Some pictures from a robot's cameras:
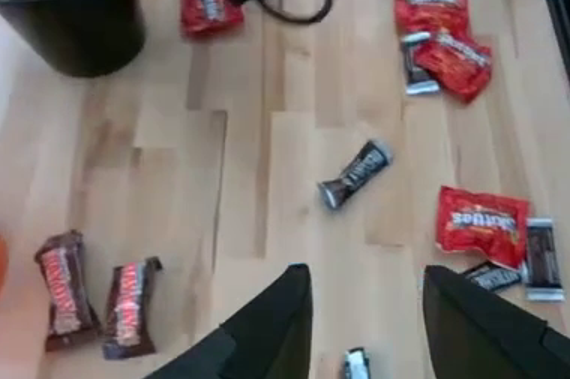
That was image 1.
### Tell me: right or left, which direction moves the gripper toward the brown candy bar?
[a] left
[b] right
[a]

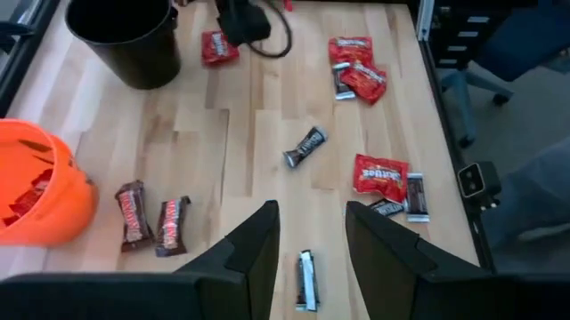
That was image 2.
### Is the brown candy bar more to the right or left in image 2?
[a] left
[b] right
[a]

